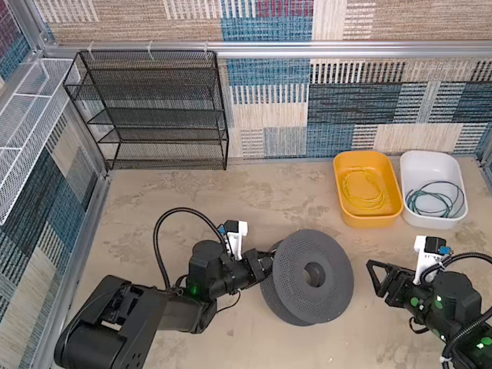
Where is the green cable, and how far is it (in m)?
(435, 199), 1.131 m
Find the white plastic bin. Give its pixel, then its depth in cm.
(434, 184), 114.1 cm
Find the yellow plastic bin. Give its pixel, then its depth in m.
(367, 190), 1.150 m
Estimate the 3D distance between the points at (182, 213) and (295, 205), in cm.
38.5
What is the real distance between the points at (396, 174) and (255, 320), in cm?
56.5
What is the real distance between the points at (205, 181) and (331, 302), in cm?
54.1
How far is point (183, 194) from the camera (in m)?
1.17
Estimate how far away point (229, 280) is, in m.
0.80
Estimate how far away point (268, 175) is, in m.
1.22
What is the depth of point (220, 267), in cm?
76.0
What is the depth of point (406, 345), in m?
0.88
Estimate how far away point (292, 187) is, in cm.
117.4
